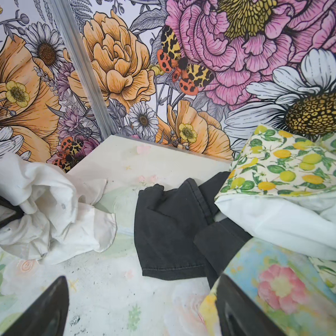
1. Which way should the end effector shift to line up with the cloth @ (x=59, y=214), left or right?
Left.
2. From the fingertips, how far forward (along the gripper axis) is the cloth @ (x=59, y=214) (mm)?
252 mm.
